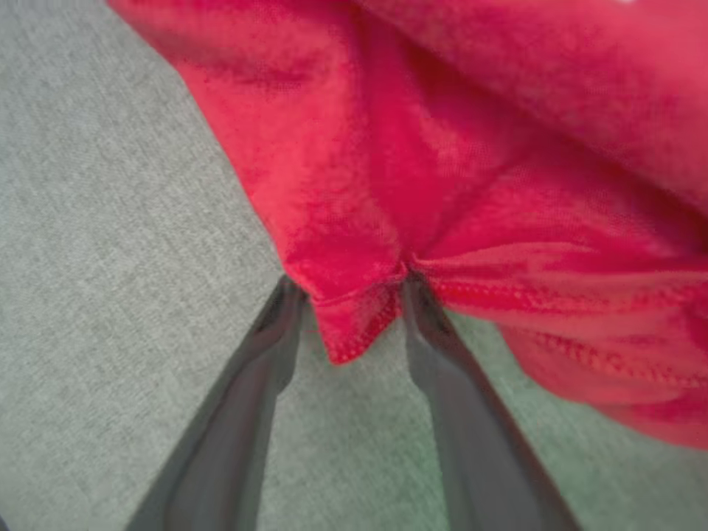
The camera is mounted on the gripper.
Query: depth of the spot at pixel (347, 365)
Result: ~9.6cm
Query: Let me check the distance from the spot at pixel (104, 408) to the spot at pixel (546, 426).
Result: ~12.4cm
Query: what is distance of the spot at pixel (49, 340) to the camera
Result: ~10.4cm
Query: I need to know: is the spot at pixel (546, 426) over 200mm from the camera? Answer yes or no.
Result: no
